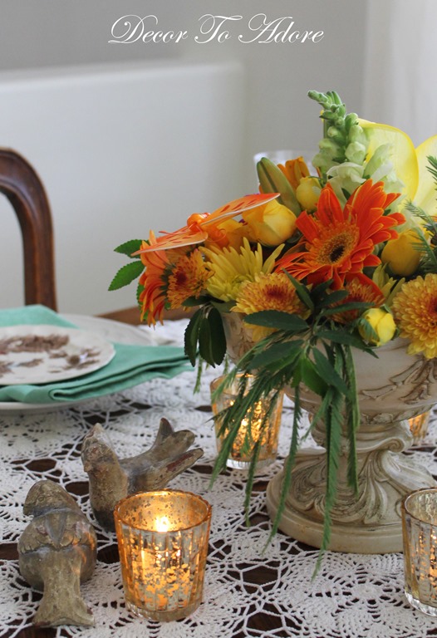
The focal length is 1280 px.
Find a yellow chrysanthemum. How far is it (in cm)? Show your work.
Position in the image: (236, 268)
Edge pixels: (206, 282), (282, 246)
Size in pixels = √((282 - 206)² + (282 - 246)²) = 84 px
Real size ≈ 5.7 cm
Distance = focal length × real size / size in pixels = 1280 × 5.7 / 84 = 86.9 cm
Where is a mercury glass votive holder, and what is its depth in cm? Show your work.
Position in the image: (162, 552)
Edge pixels: (162, 620), (164, 491)
Size in pixels = √((164 - 162)² + (620 - 491)²) = 129 px
Real size ≈ 8.1 cm
Distance = focal length × real size / size in pixels = 1280 × 8.1 / 129 = 80.4 cm
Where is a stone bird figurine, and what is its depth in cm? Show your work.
Position in the image: (56, 555)
Edge pixels: (48, 480), (65, 623)
Size in pixels = √((65 - 48)² + (623 - 480)²) = 144 px
Real size ≈ 9.3 cm
Distance = focal length × real size / size in pixels = 1280 × 9.3 / 144 = 82.7 cm
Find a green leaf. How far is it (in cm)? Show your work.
Position in the image: (351, 421)
Edge pixels: (350, 348), (356, 496)
Size in pixels = √((356 - 350)² + (496 - 348)²) = 148 px
Real size ≈ 9.1 cm
Distance = focal length × real size / size in pixels = 1280 × 9.1 / 148 = 78.7 cm
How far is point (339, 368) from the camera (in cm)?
78.3
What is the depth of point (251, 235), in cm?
87.5
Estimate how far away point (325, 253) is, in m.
0.83
